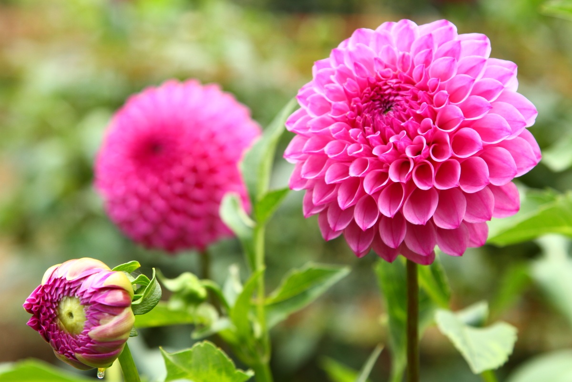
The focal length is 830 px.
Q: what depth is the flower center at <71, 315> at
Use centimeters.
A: 28.8 centimeters
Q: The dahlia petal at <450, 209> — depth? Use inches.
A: 12.0 inches
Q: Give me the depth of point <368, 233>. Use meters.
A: 0.316 meters
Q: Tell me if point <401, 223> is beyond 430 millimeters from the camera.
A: nope
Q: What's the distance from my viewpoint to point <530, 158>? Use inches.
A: 12.0 inches
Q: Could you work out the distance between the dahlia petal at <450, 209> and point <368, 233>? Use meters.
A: 0.032 meters
